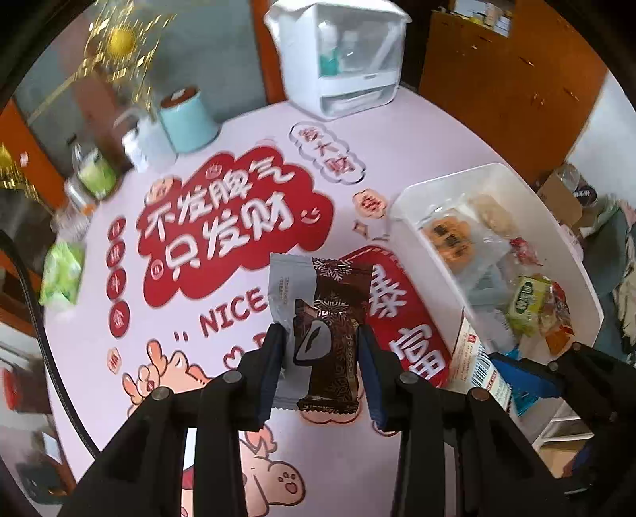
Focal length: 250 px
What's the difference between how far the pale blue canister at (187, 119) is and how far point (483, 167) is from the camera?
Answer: 10.1 cm farther.
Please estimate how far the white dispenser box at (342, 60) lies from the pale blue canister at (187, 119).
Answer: roughly 34.4 cm
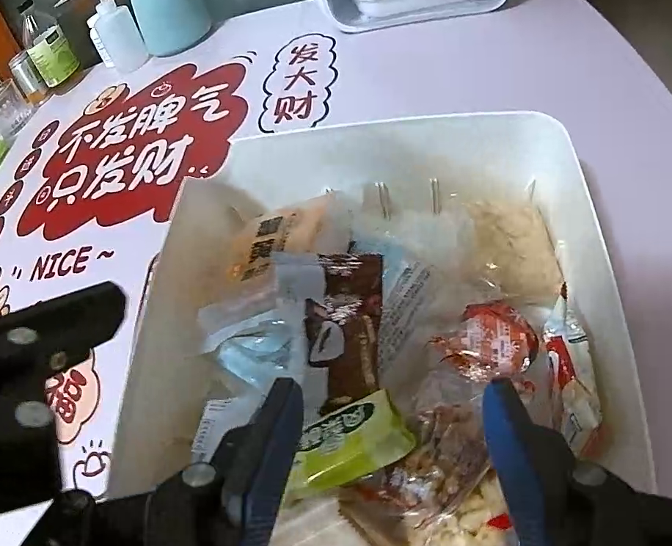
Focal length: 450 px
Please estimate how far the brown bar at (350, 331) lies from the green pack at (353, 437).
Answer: roughly 5.2 cm
